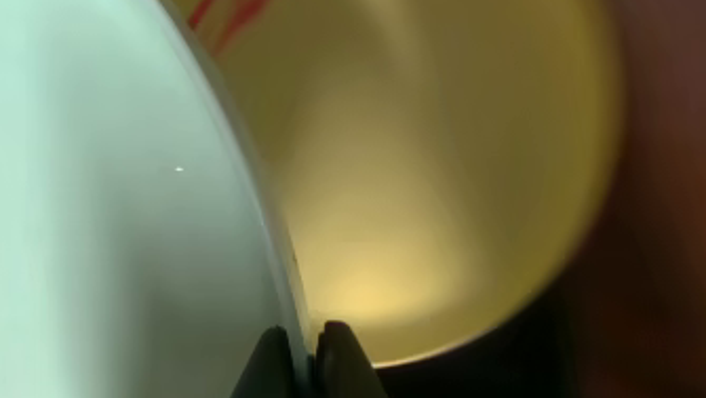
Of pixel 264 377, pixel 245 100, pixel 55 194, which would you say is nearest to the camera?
pixel 264 377

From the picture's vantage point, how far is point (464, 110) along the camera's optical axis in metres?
0.25

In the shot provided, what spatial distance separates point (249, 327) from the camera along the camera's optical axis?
0.10 m

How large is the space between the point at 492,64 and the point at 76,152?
0.17 meters

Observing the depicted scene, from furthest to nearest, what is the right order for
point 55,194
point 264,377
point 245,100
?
point 245,100, point 55,194, point 264,377

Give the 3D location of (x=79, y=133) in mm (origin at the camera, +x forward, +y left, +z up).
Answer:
(103, 43, 10)

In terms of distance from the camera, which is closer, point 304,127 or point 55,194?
point 55,194

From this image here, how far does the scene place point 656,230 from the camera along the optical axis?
0.31 metres

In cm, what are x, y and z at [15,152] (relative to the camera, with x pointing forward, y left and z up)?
(10.7, 5.5, 0.7)

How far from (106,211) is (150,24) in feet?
0.10

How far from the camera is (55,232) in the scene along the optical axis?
0.354 ft

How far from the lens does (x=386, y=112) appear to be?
0.25 m

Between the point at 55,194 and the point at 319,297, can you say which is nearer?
the point at 55,194

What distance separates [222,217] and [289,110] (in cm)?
14.7

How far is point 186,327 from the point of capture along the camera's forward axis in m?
0.10

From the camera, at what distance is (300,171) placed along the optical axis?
0.807 ft

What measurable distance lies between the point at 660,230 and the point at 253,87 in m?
0.19

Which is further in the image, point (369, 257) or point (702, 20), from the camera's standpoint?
point (702, 20)

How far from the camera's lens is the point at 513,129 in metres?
0.25

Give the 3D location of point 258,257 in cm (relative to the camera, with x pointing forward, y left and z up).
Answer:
(9.9, 1.4, -0.8)

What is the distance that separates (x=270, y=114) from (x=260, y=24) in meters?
0.03

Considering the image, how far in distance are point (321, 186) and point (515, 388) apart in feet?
0.38

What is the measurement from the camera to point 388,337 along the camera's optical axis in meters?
0.24
